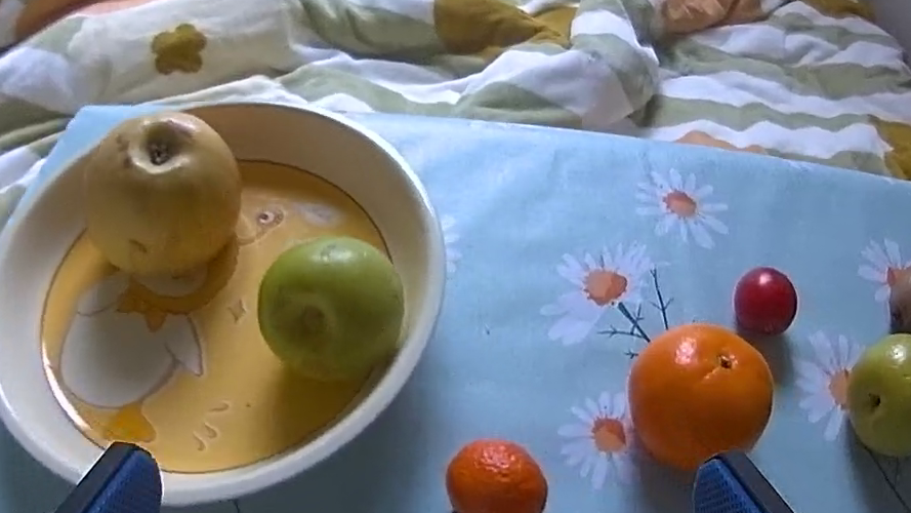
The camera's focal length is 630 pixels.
Always grabbing the leftmost remaining item in view, which of the yellow apple at [162, 191] or the small mandarin at [497, 488] gets picked second?
The small mandarin
Would a block dropped immediately to the image-right of the yellow apple at [162, 191] crowd the space between the yellow apple at [162, 191] and the small mandarin at [497, 488]?
Yes
Is the statement that the small mandarin at [497, 488] outsizes the yellow apple at [162, 191] in real life untrue?
Yes
